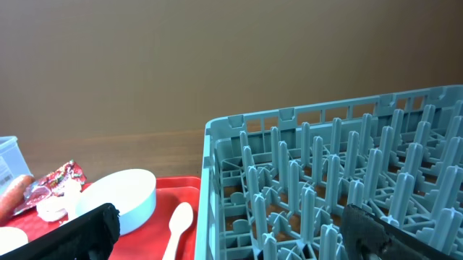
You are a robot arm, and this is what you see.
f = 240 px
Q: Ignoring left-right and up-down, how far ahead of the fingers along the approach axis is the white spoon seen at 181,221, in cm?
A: 18.0 centimetres
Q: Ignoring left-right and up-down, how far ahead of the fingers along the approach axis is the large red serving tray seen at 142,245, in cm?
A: 15.2 centimetres
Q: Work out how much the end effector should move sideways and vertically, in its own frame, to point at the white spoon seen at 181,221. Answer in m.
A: left 0.071 metres and down 0.190 metres
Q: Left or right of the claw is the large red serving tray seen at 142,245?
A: left
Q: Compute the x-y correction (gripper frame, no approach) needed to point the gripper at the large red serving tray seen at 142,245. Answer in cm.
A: left 12.0 centimetres and down 20.6 centimetres
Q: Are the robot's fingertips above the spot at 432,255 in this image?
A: yes
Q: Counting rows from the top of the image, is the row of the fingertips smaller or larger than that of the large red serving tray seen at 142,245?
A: smaller
